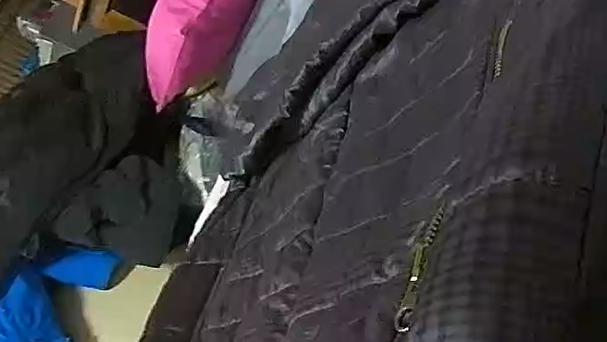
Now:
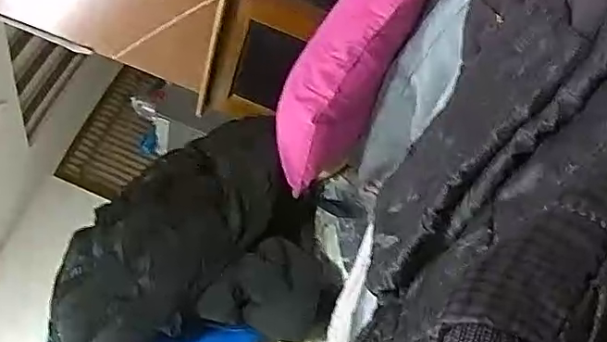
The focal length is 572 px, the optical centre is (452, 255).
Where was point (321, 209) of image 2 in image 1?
[186, 128]
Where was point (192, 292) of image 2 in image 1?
[50, 212]
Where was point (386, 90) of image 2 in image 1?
[261, 5]
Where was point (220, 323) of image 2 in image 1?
[78, 244]
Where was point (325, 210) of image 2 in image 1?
[190, 129]
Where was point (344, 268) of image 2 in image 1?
[204, 188]
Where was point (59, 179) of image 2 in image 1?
out of view
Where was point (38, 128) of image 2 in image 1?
out of view
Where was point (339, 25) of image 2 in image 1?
out of view
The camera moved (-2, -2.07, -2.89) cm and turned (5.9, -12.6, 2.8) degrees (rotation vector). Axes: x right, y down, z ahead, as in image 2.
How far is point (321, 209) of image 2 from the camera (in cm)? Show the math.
Same point in image 1: (186, 128)
Lens distortion: too large to triangulate
Depth by eye ≈ 98.5 cm
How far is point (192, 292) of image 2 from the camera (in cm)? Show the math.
Same point in image 1: (50, 212)
Lens distortion: too large to triangulate
Depth by eye ≈ 86.6 cm
